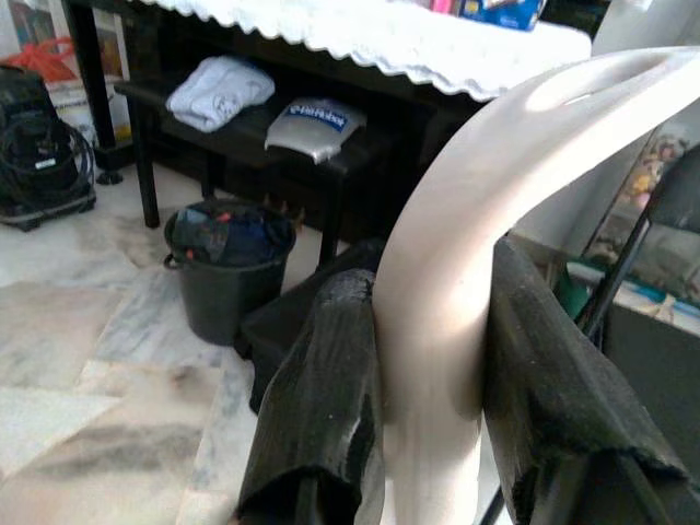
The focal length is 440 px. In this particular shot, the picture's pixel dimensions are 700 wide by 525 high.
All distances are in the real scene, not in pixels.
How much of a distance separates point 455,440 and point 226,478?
2.904 feet

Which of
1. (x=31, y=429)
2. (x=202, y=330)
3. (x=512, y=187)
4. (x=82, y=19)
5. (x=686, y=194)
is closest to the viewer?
(x=512, y=187)

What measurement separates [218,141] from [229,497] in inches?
30.07

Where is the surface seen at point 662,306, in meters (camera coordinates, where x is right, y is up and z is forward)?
(0.762, -0.130, 1.073)

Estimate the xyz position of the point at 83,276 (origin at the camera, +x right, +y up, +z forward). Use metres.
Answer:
(-0.729, -0.059, 1.159)

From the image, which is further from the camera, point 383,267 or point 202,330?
point 202,330

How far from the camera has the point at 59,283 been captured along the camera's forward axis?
1.125 meters

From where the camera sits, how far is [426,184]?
6.9cm

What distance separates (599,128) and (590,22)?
3.638 feet

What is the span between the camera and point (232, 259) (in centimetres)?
93.2

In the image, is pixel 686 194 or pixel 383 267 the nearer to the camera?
pixel 383 267

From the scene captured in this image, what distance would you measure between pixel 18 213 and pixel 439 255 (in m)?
1.512

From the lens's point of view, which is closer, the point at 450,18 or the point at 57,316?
the point at 450,18

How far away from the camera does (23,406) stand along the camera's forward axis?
865 mm

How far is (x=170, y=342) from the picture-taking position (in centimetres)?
103.8

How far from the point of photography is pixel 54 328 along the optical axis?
1012mm

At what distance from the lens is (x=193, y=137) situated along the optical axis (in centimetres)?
107.4

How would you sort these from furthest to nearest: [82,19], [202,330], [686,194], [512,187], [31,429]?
1. [82,19]
2. [202,330]
3. [31,429]
4. [686,194]
5. [512,187]

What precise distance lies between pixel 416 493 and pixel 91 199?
1546 mm

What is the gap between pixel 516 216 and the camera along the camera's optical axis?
0.204 feet

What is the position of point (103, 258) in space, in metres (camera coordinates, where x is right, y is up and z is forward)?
(-0.714, -0.013, 1.227)

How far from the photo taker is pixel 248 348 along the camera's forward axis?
3.377 ft

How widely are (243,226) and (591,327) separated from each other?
0.739 m
